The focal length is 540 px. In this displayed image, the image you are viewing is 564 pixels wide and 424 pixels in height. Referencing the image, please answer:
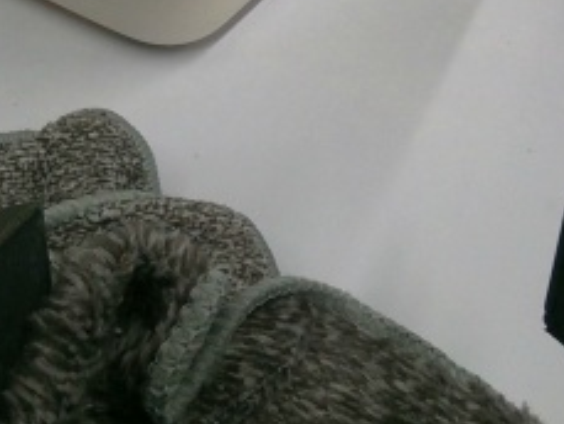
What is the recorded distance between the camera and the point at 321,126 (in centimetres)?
21.7

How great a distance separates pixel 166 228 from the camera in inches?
4.68

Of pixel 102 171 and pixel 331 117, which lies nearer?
pixel 102 171

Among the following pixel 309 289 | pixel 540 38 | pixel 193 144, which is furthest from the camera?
pixel 540 38

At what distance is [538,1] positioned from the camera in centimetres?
28.3

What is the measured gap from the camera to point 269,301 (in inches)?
5.41

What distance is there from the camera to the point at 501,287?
189mm

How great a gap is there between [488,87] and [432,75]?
0.026 m

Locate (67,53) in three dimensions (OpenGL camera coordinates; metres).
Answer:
(-0.091, 0.068, -0.219)

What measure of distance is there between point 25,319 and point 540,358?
0.157 m

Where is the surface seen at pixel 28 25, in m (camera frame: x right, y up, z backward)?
(-0.111, 0.082, -0.224)

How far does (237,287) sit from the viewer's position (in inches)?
5.13

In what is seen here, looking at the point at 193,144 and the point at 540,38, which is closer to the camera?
the point at 193,144

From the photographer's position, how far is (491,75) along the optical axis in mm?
247

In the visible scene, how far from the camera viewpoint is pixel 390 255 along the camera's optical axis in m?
0.190

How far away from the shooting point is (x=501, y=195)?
21.0 centimetres

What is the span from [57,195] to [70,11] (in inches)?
4.73

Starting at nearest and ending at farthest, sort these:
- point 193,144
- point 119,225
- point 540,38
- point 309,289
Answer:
1. point 119,225
2. point 309,289
3. point 193,144
4. point 540,38

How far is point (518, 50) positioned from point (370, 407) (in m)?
0.200

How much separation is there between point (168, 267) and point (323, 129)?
0.124 meters

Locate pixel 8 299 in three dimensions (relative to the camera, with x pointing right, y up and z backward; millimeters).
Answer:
(-40, -13, -77)

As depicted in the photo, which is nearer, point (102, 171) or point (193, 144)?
point (102, 171)

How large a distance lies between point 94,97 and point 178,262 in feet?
0.412
